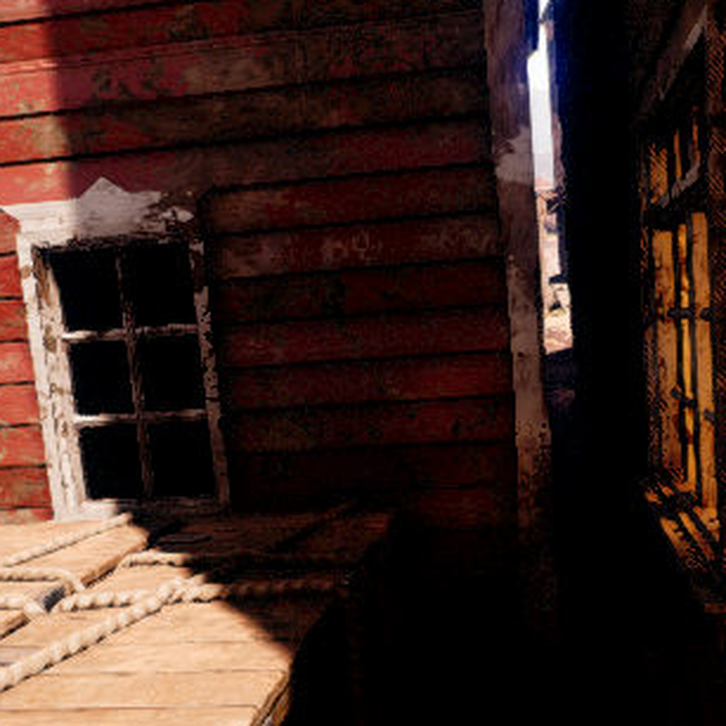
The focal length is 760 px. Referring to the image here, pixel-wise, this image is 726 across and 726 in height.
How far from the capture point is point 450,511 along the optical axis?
3.61 meters

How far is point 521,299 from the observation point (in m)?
3.44

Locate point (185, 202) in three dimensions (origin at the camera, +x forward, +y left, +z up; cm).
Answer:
(378, 81, 75)

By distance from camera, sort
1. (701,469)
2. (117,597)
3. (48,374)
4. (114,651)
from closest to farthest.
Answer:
1. (114,651)
2. (701,469)
3. (117,597)
4. (48,374)

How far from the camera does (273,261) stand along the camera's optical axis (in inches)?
147

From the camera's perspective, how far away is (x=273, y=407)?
3772 millimetres

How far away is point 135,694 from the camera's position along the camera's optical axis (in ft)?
6.46

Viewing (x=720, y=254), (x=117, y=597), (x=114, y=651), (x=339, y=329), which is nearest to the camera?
(x=720, y=254)

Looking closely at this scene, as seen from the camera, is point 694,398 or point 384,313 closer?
point 694,398

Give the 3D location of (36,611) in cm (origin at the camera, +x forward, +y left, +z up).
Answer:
(273, 110, -86)

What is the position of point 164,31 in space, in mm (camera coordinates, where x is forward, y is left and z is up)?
(3781, 898, 1539)

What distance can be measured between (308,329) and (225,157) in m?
0.90

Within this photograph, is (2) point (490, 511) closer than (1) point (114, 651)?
No

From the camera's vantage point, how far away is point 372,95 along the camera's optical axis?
3.56 metres

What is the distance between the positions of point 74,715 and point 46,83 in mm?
3077

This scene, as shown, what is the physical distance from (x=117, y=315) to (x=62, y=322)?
11288mm

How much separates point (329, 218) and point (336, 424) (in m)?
0.98

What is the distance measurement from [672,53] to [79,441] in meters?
3.32

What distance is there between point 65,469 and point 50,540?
0.52 m

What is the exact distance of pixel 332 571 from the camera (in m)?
2.75

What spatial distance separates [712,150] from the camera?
177 centimetres

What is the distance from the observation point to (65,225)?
3.93 m

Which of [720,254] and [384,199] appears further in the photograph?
[384,199]
